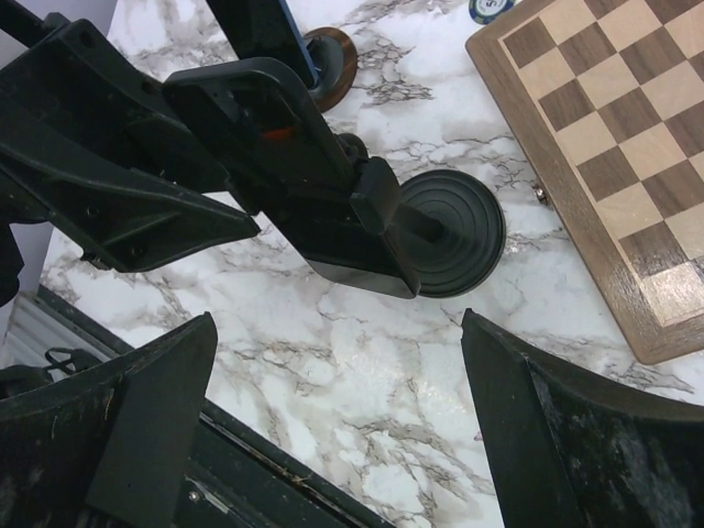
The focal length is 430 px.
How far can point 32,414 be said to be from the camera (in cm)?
7.0

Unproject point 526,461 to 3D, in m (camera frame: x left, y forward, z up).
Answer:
(-0.037, 0.092, -0.042)

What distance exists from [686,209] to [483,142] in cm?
15.8

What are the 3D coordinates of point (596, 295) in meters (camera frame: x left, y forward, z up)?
(-0.182, 0.323, -0.022)

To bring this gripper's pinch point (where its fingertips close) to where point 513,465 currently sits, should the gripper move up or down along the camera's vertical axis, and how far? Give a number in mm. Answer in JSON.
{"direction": "down", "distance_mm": 27}

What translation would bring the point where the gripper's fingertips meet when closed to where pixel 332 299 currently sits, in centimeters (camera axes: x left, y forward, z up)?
(1.6, 28.0, -1.3)

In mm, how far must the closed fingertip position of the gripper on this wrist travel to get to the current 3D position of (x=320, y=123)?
69

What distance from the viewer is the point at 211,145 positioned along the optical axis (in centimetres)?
18.6

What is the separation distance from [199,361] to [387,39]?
0.395 m

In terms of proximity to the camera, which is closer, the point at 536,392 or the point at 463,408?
the point at 536,392

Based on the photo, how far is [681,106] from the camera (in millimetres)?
288

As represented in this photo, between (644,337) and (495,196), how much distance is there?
0.151 m

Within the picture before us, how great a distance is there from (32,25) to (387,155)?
279 millimetres

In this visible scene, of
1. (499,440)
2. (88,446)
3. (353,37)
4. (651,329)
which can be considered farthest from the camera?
(353,37)

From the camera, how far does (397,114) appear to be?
0.413 m

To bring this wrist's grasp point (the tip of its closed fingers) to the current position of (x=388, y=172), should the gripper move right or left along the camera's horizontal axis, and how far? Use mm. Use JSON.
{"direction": "right", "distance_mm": 20}

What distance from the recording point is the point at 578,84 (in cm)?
31.9

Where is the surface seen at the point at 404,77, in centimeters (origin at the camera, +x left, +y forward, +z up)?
(-4.7, 41.3, 18.1)

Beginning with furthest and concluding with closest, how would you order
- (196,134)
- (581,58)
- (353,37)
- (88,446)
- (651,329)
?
(353,37), (581,58), (651,329), (196,134), (88,446)

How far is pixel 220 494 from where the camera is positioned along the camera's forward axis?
471 millimetres

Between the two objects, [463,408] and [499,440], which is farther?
[463,408]

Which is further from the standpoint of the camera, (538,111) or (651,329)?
(538,111)

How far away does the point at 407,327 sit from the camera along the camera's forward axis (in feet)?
1.282

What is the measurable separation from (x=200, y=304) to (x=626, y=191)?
440mm

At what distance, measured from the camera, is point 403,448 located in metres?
0.383

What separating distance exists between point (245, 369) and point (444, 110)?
13.15 inches

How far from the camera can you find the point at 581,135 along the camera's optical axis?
31.5 cm
